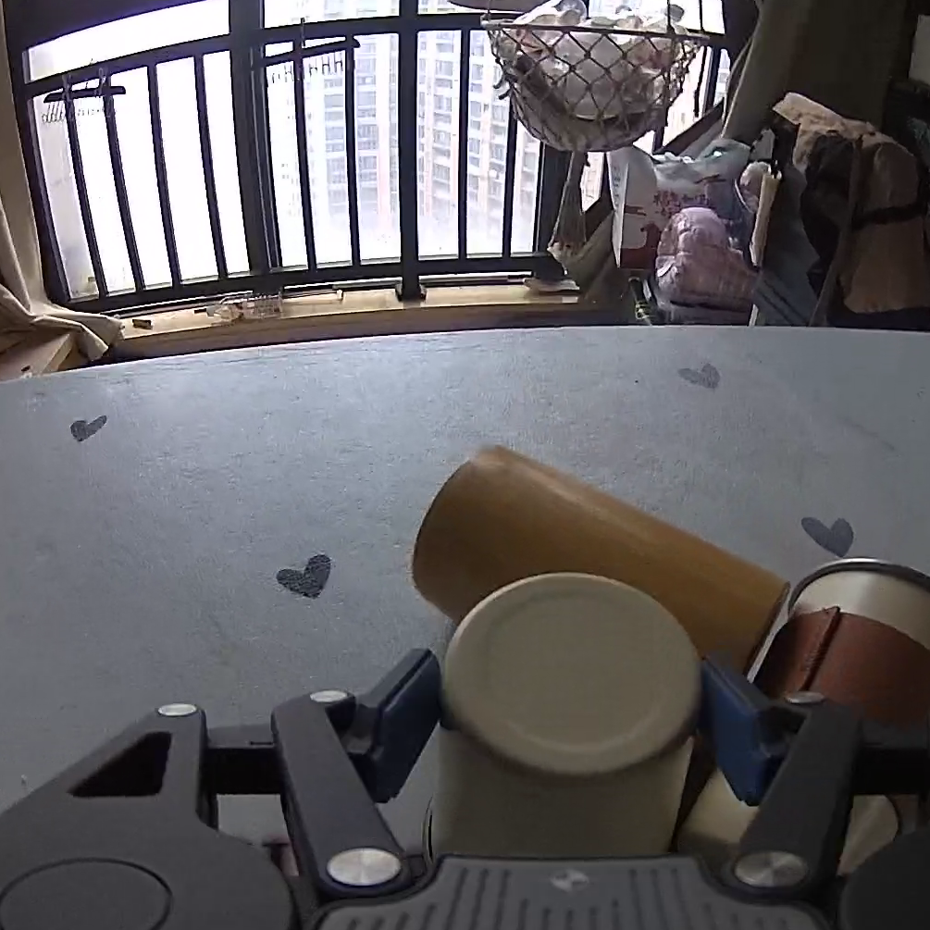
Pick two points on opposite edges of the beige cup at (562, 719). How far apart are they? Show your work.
Actual size ~ 4.7 cm
Edges: (443, 708), (690, 731)
Size in pixels = sqrt((690 - 443)**2 + (731 - 708)**2) = 248 px
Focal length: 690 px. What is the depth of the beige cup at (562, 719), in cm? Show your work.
Depth = focal length * actual size / size in pixels = 690 * 4.7 / 248 = 13.1 cm
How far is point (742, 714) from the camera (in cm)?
10.8
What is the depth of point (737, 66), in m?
1.47
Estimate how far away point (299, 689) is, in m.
0.25
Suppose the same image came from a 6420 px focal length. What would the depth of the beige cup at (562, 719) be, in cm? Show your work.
Depth = focal length * actual size / size in pixels = 6420 * 4.7 / 248 = 121.7 cm
